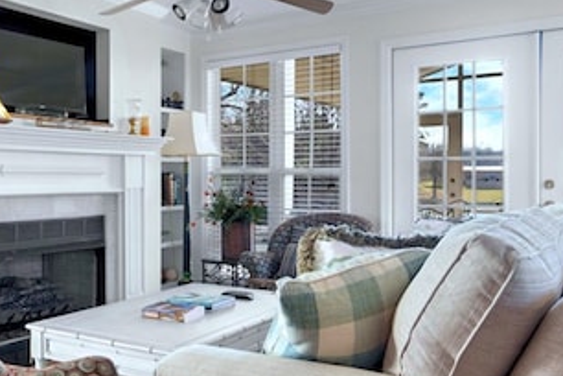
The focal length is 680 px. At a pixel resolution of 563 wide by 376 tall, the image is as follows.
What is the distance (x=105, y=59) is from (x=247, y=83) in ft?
4.73

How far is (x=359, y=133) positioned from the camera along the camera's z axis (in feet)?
16.3

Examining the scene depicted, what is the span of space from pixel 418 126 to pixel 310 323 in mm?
3353

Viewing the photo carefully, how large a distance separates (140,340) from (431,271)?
1304 mm

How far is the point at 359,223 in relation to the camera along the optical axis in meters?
4.74

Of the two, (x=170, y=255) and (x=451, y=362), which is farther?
(x=170, y=255)

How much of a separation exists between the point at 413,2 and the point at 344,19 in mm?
506

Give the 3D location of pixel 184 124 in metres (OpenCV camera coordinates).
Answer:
(-0.61, -0.40, 4.22)

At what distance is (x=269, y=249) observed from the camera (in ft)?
15.6

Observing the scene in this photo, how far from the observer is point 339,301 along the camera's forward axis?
168 cm

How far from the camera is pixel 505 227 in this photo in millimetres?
1662

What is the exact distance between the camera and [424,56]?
4.80m

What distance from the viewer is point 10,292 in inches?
150

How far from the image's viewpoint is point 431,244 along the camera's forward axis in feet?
9.36

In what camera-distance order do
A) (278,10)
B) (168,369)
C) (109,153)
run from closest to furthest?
(168,369)
(109,153)
(278,10)

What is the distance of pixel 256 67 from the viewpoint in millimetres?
5485

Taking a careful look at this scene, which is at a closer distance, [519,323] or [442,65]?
[519,323]

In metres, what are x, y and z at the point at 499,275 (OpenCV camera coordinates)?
(0.43, 0.17, 1.44)

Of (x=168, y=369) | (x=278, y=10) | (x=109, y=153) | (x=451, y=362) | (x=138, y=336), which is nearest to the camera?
(x=451, y=362)

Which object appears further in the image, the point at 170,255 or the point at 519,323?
the point at 170,255

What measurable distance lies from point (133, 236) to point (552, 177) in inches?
105

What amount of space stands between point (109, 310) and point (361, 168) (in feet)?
8.08

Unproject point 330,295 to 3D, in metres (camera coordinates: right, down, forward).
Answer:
(0.11, 0.26, 1.68)
